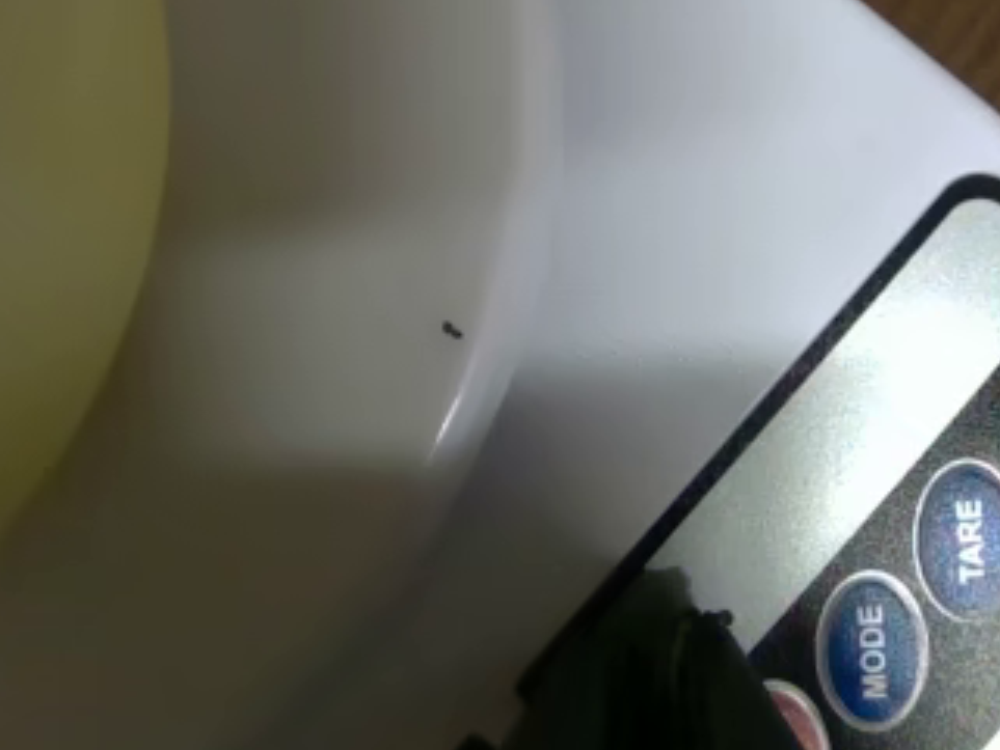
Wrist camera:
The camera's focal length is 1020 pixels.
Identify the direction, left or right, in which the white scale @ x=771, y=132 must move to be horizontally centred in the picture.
left
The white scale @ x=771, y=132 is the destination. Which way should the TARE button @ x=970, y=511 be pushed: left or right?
left
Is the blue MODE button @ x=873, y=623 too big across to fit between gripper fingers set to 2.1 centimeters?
nope
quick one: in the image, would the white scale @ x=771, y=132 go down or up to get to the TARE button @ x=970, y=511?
down
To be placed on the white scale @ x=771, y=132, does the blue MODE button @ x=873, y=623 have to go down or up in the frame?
up
